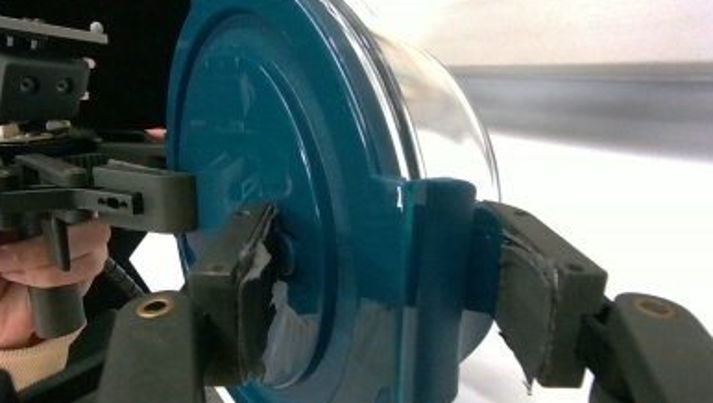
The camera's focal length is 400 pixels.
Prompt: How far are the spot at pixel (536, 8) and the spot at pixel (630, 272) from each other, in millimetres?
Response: 191 millimetres.

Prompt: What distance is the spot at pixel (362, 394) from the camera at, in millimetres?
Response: 83 millimetres.

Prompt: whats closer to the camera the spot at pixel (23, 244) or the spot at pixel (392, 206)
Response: The spot at pixel (392, 206).

